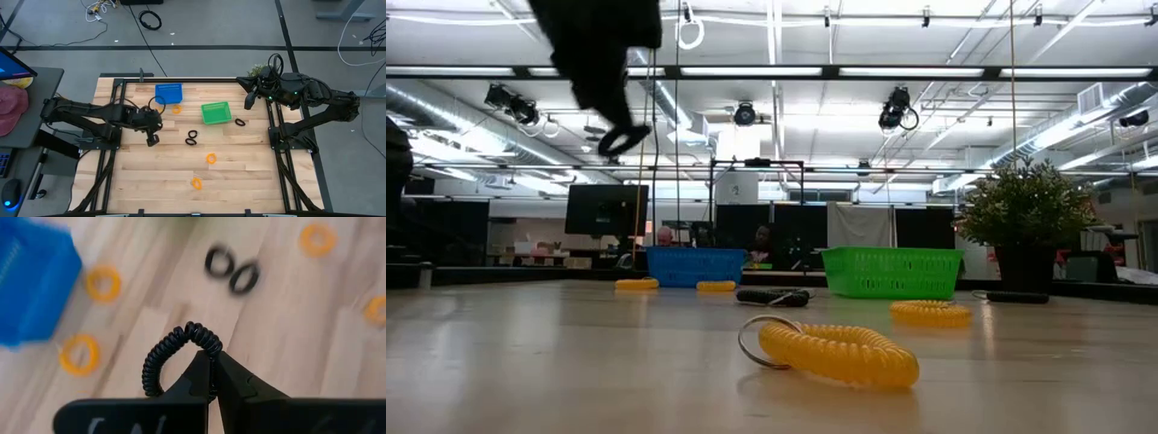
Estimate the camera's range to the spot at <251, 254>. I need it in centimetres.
31.0
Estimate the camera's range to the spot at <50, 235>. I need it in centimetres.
25.2
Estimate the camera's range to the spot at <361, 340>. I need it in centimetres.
28.9
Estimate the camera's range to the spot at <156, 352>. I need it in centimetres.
10.9
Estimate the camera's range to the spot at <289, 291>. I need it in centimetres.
30.0
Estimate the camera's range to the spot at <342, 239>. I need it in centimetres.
32.2
